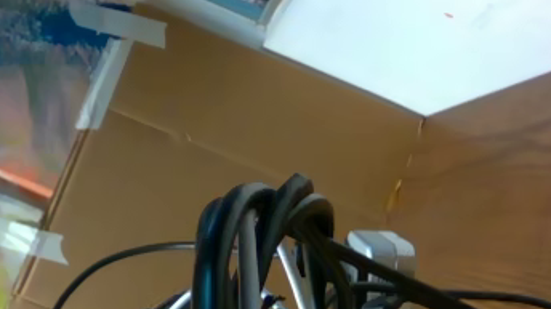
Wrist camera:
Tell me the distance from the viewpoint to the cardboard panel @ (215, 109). 38.8 in
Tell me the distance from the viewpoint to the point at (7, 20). 36.1 in
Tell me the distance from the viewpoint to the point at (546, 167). 26.8 in
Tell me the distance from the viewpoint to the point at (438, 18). 28.7 in
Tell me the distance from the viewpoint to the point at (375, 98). 41.6 in
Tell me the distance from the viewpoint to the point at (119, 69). 37.4 in
